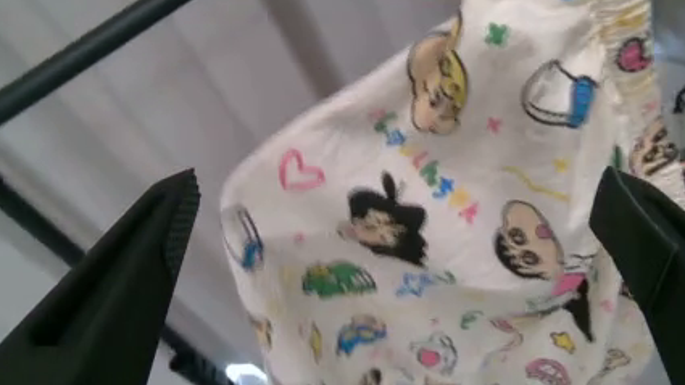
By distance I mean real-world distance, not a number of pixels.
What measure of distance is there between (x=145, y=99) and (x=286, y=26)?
11.09 inches

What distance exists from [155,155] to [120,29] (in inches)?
20.86

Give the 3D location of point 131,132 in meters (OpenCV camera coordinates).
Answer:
(-0.365, -0.102, 0.918)

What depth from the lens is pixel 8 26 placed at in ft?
2.505

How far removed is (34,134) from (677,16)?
1794 mm

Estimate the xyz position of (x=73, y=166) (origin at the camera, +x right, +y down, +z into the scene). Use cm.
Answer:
(-45.9, -4.3, 90.6)

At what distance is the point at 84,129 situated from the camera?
885 millimetres

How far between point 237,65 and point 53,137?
327 millimetres

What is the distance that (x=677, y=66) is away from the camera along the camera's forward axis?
5.571ft

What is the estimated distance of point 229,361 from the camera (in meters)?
1.293

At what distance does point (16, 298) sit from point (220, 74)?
53.8 centimetres

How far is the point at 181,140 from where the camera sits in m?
0.966

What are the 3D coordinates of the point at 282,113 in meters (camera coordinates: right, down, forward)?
(-0.117, -0.154, 1.041)

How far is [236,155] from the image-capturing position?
3.367ft

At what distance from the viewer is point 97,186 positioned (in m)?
0.942

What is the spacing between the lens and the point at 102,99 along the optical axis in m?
0.870

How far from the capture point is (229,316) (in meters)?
1.227
